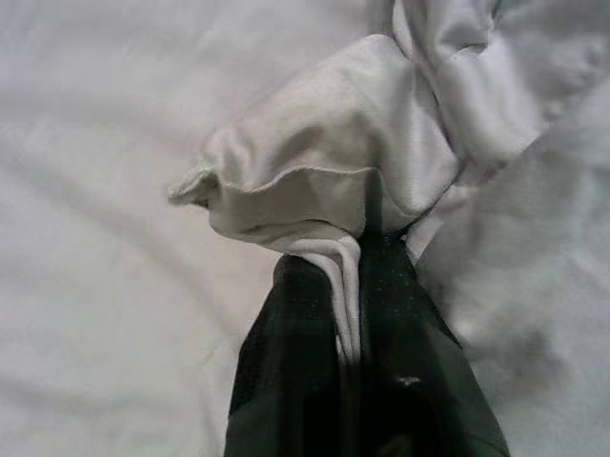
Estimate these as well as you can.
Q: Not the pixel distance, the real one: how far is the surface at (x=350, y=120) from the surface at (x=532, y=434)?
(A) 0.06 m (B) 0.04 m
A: A
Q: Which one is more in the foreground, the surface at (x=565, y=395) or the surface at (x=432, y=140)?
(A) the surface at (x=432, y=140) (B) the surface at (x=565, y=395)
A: B
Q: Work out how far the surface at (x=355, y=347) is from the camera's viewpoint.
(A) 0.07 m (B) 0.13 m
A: A
